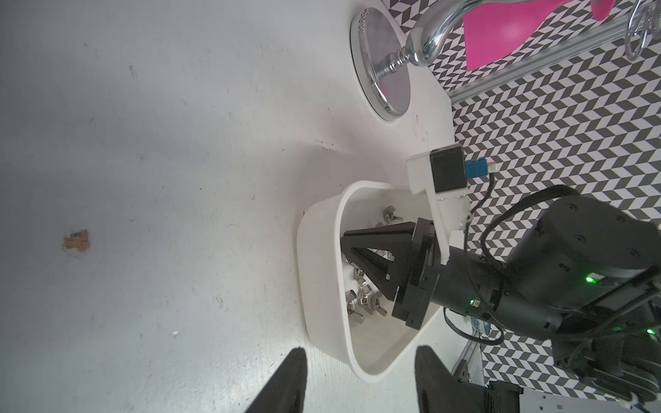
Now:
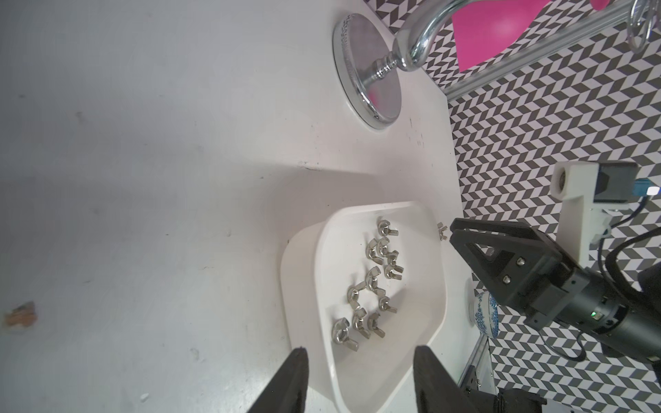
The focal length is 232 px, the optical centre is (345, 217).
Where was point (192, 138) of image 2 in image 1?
[225, 105]
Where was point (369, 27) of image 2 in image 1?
[382, 24]
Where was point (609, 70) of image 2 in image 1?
[606, 83]
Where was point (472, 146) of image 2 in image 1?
[472, 149]
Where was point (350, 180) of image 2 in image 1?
[360, 165]
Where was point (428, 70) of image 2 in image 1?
[434, 72]
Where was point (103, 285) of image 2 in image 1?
[145, 225]
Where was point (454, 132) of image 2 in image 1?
[456, 135]
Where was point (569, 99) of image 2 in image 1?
[567, 108]
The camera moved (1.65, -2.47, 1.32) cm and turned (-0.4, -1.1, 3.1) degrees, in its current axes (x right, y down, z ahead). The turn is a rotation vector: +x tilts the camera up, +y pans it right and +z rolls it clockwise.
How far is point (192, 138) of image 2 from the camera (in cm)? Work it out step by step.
In image 1: (225, 105)
Lens distortion: small
Corrected for the turn = (225, 105) rotated by (0.4, 1.1, -3.1) degrees = (224, 111)
Shift in x = 224 − 192 = 32 px
Pixels from centre = 224 − 345 = -121 px
Depth = (focal length × move right − pixels from centre × move ahead) ÷ shift = (232 × 1.65 − (-121) × 1.32) ÷ 32 = (382.8 − (-159.72)) ÷ 32 = 542.52 ÷ 32 = 17.0 cm
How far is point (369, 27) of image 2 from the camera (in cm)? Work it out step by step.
In image 1: (382, 24)
Lens distortion: small, but non-square pixels can throw off triangulation
Depth ≈ 34.9 cm
